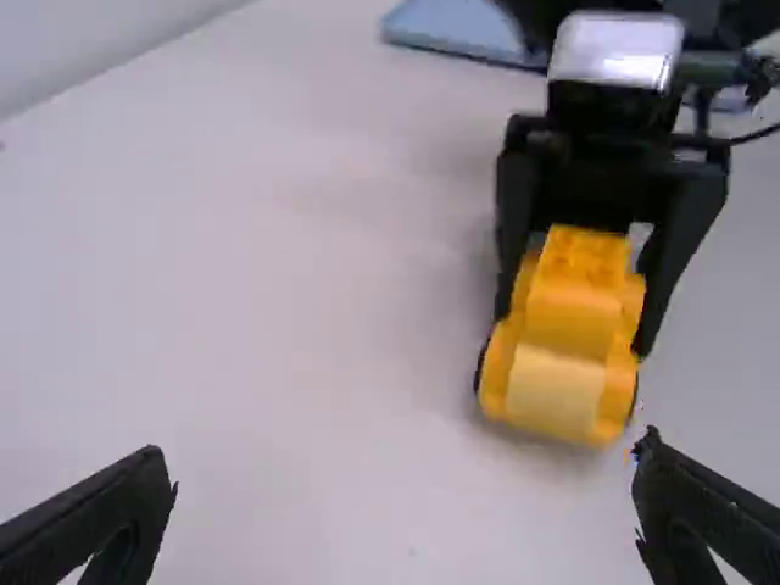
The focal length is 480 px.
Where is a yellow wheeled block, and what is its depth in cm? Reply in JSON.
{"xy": [558, 366], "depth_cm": 17.7}
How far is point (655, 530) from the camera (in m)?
0.087
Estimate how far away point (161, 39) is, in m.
0.475
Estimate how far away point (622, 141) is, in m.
0.215
